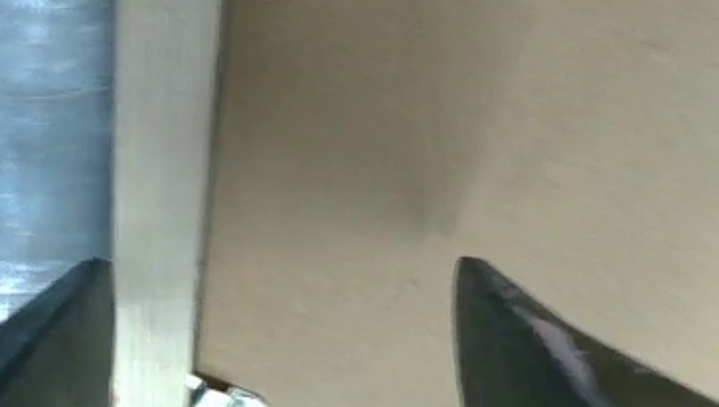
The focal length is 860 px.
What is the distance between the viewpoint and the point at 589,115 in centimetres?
15.7

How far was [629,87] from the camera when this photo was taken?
0.506 feet

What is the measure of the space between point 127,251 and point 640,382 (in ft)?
0.347

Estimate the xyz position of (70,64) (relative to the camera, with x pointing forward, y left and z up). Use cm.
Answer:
(14.4, 5.0, 2.4)

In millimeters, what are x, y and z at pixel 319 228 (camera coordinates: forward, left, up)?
(167, 8, -5)

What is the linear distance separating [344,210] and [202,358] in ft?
0.162

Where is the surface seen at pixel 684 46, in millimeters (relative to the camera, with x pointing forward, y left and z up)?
(150, -56, 27)

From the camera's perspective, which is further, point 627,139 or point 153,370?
point 153,370

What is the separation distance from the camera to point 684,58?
0.498 feet

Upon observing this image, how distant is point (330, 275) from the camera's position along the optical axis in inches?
6.87

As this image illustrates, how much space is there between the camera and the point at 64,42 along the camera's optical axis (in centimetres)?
14.1

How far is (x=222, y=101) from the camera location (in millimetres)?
148

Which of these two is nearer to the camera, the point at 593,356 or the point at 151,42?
the point at 593,356

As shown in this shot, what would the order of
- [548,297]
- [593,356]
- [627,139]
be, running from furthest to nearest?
[548,297] → [627,139] → [593,356]

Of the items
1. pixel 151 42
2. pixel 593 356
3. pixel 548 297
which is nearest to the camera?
pixel 593 356

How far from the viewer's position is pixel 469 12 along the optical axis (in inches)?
5.64

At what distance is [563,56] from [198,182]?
6.9cm

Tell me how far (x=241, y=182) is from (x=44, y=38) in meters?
0.043

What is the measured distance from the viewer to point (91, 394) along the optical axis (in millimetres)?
126

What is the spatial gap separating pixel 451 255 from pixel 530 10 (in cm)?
5.3

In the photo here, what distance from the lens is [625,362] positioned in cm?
10.0

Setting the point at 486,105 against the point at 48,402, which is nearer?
the point at 48,402

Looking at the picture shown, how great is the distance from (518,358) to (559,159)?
2.49 inches
